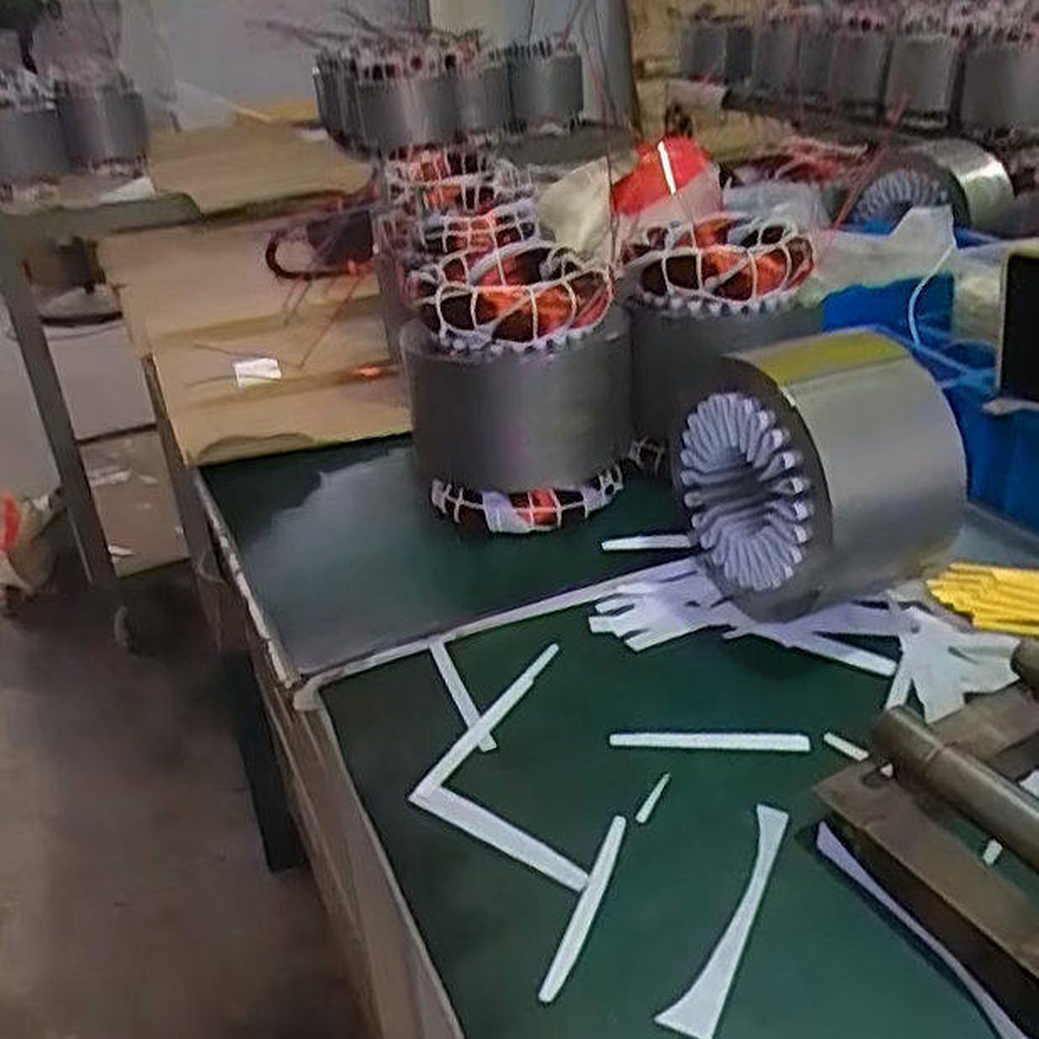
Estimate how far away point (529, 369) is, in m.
0.621
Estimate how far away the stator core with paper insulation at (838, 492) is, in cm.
57.4
